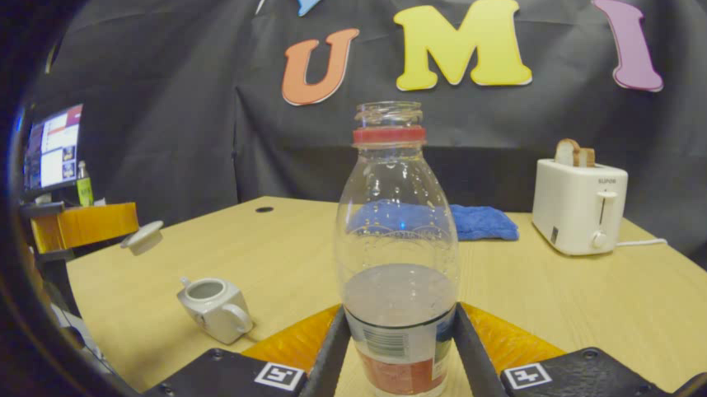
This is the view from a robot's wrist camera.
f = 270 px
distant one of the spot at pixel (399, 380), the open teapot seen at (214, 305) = open teapot seen at (214, 305)
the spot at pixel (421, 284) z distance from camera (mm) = 103
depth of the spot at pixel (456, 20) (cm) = 54.9
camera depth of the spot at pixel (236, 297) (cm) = 22.6
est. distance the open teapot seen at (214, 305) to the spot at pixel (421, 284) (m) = 0.199
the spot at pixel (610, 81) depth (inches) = 14.3
